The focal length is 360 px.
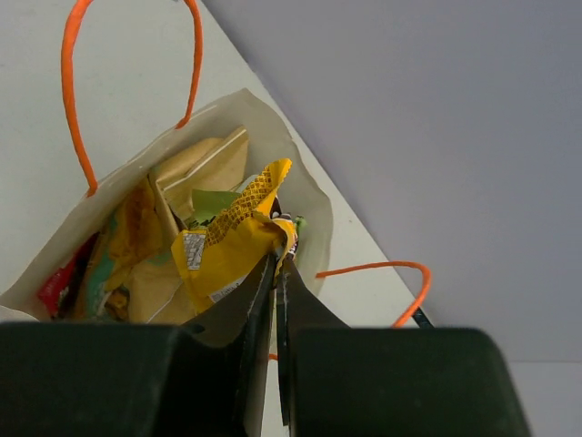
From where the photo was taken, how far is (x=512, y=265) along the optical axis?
553mm

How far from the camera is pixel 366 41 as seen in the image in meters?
0.516

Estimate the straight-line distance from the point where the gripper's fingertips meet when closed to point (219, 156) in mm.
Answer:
178

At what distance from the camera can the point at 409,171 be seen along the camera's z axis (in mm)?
582

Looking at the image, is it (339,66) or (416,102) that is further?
(339,66)

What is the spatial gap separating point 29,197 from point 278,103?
17.17 inches

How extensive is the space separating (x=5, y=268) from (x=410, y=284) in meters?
0.634

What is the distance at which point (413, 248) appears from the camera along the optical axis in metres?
0.655

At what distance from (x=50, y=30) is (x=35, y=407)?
24.10 inches

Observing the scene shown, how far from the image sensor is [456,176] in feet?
1.760

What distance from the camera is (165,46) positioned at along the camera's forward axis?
57.3 cm

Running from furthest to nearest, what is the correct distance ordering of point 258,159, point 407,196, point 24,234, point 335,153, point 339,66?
1. point 335,153
2. point 407,196
3. point 339,66
4. point 24,234
5. point 258,159

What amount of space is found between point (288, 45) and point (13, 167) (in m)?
0.440

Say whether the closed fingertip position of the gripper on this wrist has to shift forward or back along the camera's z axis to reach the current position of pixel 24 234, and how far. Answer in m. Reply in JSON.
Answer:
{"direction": "forward", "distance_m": 0.241}

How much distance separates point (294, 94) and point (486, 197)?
365mm

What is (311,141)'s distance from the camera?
0.676 metres

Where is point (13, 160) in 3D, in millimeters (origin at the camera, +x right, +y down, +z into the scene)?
(-322, -73, 408)

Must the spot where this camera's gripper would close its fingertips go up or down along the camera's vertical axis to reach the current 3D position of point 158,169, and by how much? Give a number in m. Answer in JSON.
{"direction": "up", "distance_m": 0.058}

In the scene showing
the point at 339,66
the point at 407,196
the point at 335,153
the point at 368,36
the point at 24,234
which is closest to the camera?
the point at 24,234

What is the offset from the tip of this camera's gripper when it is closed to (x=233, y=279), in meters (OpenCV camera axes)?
(-0.020, 0.009, 0.013)

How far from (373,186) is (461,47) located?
0.848 feet

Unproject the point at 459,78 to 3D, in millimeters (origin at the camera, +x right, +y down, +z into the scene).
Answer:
(223, -192, 467)

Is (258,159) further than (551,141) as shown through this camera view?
No

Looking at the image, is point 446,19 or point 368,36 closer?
point 446,19

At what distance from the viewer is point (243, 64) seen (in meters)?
0.655

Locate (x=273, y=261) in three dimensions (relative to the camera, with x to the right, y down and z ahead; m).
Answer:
(-0.007, 0.014, 0.132)

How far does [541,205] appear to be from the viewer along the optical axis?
484mm
